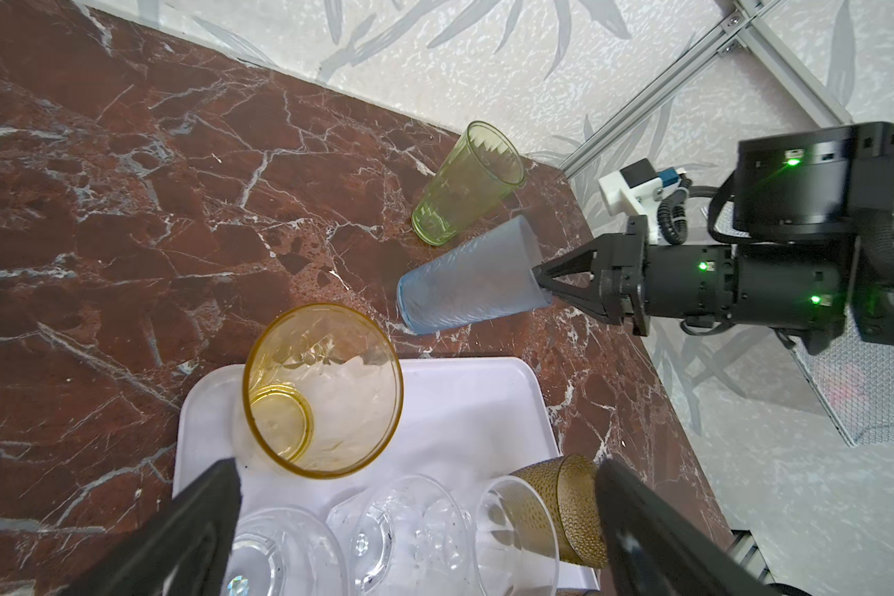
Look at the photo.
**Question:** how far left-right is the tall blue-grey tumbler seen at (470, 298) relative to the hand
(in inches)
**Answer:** 2.1 inches right

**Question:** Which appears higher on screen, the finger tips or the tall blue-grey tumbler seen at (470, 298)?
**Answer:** the tall blue-grey tumbler seen at (470, 298)

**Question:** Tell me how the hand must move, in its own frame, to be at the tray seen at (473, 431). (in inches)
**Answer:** 2.4 inches right / 8.7 inches down / 8.3 inches forward

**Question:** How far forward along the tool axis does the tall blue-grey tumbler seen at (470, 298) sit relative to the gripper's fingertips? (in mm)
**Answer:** around 243 millimeters

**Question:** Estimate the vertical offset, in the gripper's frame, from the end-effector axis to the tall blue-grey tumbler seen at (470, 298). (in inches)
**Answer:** 3.3 inches down

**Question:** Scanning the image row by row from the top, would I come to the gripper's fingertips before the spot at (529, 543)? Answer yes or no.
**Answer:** yes

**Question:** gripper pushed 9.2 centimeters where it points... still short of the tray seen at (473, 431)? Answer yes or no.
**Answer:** yes

